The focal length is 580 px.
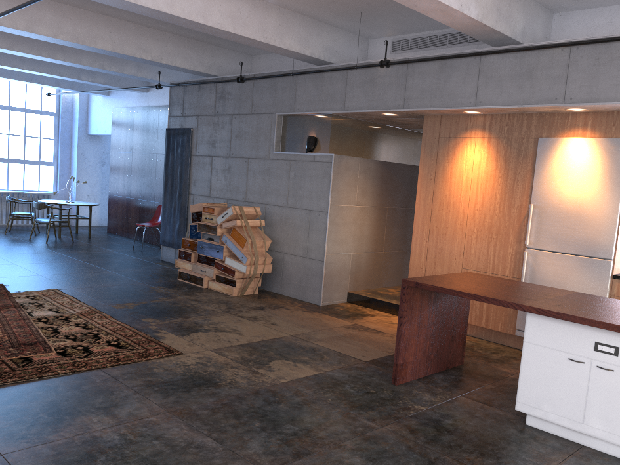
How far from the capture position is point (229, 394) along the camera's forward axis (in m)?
4.65

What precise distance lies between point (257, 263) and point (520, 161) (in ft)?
12.6

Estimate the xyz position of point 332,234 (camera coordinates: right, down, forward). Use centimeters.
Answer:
(33, 3, 824)

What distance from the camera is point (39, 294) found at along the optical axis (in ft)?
24.8

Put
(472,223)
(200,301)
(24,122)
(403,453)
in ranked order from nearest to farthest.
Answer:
(403,453), (472,223), (200,301), (24,122)

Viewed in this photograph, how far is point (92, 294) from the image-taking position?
7.91m

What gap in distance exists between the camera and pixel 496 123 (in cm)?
683

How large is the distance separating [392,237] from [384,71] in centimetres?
281

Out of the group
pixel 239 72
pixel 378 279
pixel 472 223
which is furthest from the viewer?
pixel 239 72

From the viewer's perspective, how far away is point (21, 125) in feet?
50.5

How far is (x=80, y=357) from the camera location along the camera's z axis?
17.2ft

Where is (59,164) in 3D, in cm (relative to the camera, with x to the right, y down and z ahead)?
(-676, -182, 1604)

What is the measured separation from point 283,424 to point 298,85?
5638mm

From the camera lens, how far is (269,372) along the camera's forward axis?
5251 millimetres

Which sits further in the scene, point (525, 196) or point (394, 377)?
point (525, 196)

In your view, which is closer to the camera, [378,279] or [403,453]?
[403,453]

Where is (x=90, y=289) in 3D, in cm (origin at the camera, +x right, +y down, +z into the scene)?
(-304, 80, 819)

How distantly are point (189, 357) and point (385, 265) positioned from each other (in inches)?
173

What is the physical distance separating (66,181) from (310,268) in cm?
1045

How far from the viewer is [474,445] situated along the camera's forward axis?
3997 mm

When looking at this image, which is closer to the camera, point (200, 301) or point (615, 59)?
point (615, 59)

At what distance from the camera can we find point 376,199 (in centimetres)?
881

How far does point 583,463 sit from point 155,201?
1128 centimetres
